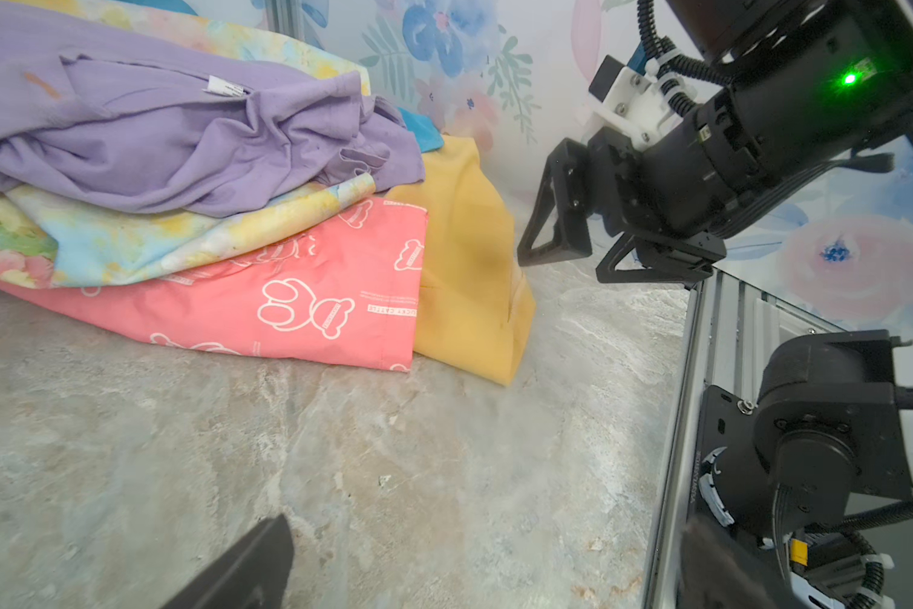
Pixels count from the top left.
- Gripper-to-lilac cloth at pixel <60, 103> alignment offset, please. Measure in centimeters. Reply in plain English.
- Move 25.2 centimetres to the left and 8.0 centimetres up.
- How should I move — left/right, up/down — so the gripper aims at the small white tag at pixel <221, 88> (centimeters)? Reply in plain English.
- Move the gripper 21.0 centimetres to the left and 8.8 centimetres up.
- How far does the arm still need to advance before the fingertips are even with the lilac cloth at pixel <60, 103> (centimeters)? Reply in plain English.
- 21.2 centimetres ahead.
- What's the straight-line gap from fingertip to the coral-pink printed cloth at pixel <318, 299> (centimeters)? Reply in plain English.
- I estimate 25.9 centimetres.
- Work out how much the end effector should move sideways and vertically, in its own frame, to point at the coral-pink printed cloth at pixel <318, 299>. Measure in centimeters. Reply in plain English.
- To center the coral-pink printed cloth at pixel <318, 299> on the tool axis, the gripper moves 12.5 centimetres to the left and 4.9 centimetres down.
